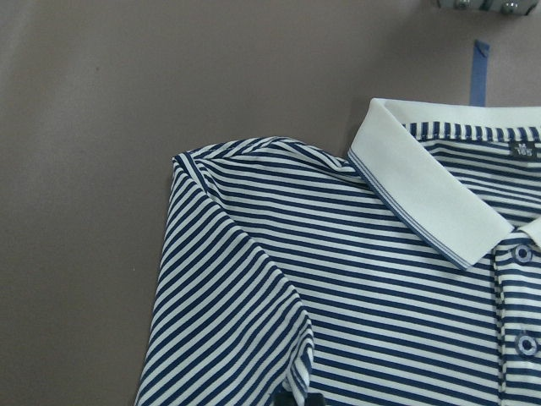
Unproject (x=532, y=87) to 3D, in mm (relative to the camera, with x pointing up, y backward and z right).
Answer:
(81, -268, 179)

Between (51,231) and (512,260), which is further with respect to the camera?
(51,231)

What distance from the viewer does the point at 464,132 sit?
9.62 inches

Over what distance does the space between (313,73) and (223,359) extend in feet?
0.66

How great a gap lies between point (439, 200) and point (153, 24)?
0.834ft

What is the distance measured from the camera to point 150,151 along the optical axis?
274 mm

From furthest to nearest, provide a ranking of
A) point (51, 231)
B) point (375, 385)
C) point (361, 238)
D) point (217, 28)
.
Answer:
1. point (217, 28)
2. point (51, 231)
3. point (361, 238)
4. point (375, 385)

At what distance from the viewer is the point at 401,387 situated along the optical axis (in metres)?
0.20

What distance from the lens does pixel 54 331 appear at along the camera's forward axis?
0.767ft

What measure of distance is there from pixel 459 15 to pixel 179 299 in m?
0.28

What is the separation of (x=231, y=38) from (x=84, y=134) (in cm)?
13.1

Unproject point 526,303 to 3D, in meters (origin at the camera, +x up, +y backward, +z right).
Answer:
(-0.053, -0.212, 0.138)

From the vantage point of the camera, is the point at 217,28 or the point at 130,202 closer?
the point at 130,202

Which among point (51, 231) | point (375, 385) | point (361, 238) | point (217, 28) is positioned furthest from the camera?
point (217, 28)

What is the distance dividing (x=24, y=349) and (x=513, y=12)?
15.55 inches

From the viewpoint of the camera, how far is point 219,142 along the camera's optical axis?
0.894 feet

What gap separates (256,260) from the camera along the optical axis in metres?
0.23

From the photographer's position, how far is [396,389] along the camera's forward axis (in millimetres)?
202

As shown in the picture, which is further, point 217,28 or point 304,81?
point 217,28

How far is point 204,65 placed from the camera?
0.974 feet

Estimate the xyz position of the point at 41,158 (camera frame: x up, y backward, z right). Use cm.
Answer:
(3.3, -27.9, -16.3)

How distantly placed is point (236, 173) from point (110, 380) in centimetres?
14.2

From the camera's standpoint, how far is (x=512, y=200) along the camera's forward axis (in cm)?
24.0
